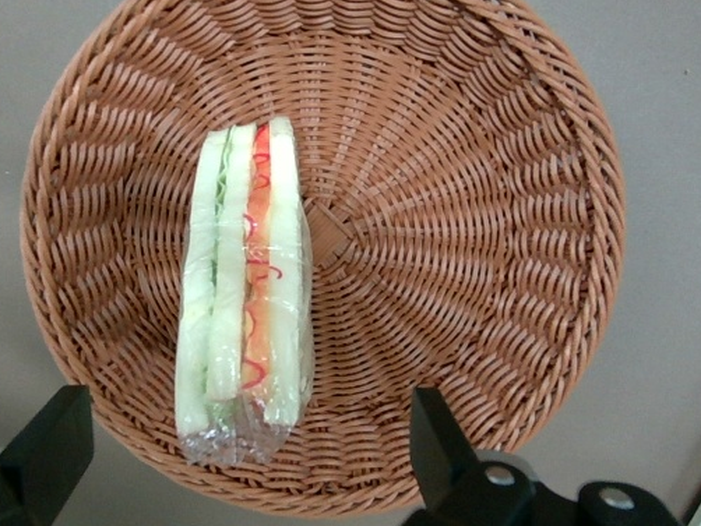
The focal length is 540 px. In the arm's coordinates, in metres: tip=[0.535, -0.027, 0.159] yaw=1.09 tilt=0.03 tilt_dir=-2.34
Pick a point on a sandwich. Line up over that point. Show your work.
Sandwich: at (243, 299)
Going straight down, the gripper lands at: (267, 337)
Gap right in the image ≈ -0.010 m
Gap up in the image ≈ 0.013 m
Image right, in the arm's axes = (cos(yaw), sin(yaw)) = (cos(1.09), sin(1.09)) = (0.462, 0.887)
Image up, in the arm's axes = (-sin(yaw), cos(yaw)) = (-0.887, 0.462)
Move = gap right · image right + gap up · image up = -0.010 · (0.462, 0.887) + 0.013 · (-0.887, 0.462) = (-0.016, -0.003) m
New position = tip + move = (0.535, -0.027) + (-0.016, -0.003) = (0.519, -0.030) m
Distance to move = √((-0.016)² + (-0.003)²) = 0.016 m
Lined up before the move (within 0.02 m)? 0.016 < 0.02, so yes
